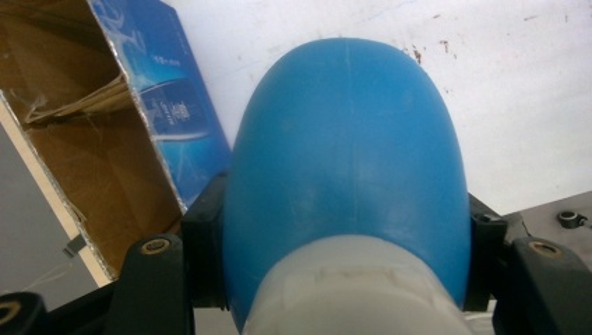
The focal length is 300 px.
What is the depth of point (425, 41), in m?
0.361
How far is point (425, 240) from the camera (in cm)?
6.8
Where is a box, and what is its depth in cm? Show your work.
Position in the image: (62, 59)
Edge pixels: (30, 151), (201, 81)
Apparent span = sqrt((201 - 30)**2 + (151 - 81)**2) = 185 px
Physical span ~ 18.2 cm
Distance from the camera = focal length * physical span / apparent span = 300 * 18.2 / 185 = 29.5 cm
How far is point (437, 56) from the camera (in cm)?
36.5
